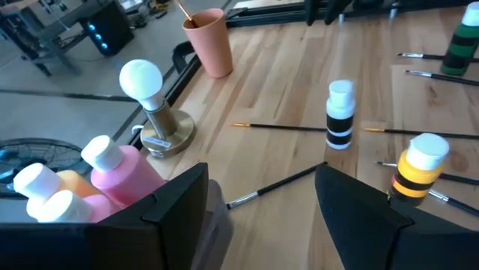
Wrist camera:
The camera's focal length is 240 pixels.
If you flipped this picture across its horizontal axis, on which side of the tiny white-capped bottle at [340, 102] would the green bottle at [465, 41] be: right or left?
right
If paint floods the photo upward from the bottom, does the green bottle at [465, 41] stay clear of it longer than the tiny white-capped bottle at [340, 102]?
yes
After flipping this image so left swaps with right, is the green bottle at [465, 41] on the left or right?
left
